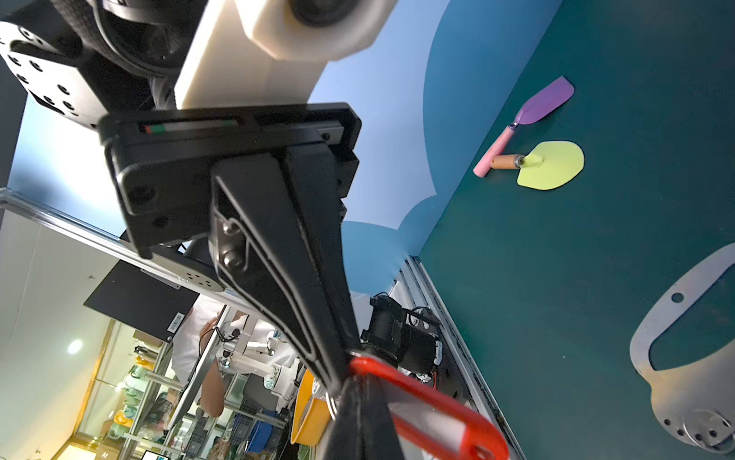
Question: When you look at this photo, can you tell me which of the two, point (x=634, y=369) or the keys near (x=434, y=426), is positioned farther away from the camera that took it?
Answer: Point (x=634, y=369) is further away.

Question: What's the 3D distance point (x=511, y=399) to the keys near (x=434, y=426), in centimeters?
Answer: That's roughly 34 cm.

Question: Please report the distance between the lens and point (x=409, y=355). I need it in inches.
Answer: The depth is 19 in.

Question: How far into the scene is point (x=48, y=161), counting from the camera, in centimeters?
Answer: Maybe 67 cm.

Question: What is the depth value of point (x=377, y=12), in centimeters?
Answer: It's 7 cm away.

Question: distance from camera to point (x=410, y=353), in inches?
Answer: 19 in or so.

